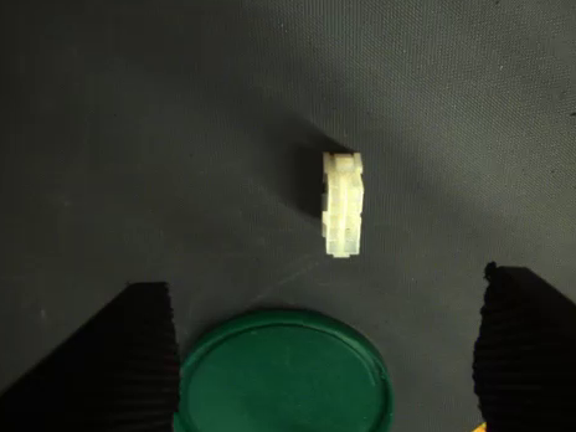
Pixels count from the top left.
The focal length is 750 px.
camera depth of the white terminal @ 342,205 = 0.194 meters.
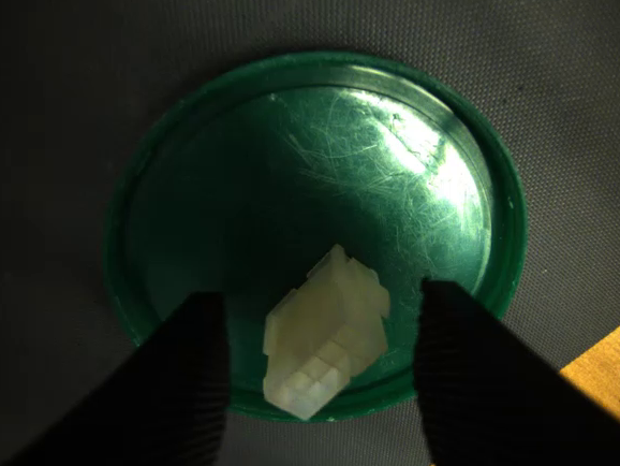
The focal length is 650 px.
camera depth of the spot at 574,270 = 0.154 meters.
